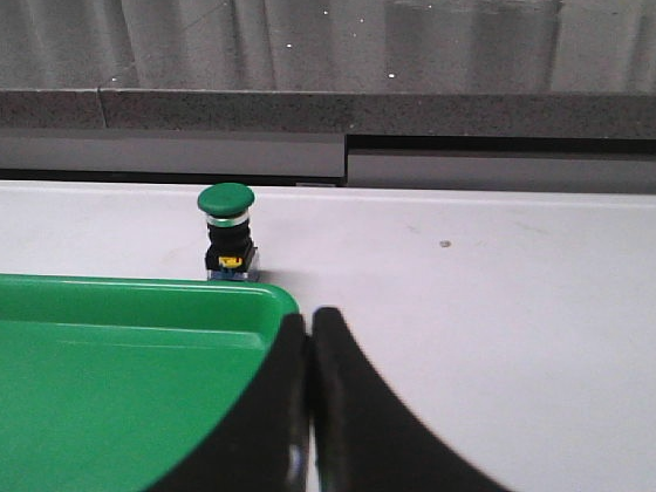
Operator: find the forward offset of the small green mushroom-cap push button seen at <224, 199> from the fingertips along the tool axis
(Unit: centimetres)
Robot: roughly 25.9 centimetres
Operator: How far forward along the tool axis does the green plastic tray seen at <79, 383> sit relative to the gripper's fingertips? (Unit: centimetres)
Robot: roughly 18.3 centimetres
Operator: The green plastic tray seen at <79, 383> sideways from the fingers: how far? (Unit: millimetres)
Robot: left: 138 millimetres
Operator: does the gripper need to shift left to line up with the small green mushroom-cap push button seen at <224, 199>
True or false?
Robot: true
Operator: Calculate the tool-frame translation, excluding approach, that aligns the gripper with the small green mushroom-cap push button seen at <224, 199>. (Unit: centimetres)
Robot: left: 5.9 centimetres / down: 6.5 centimetres
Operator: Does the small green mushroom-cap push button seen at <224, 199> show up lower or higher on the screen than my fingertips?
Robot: higher
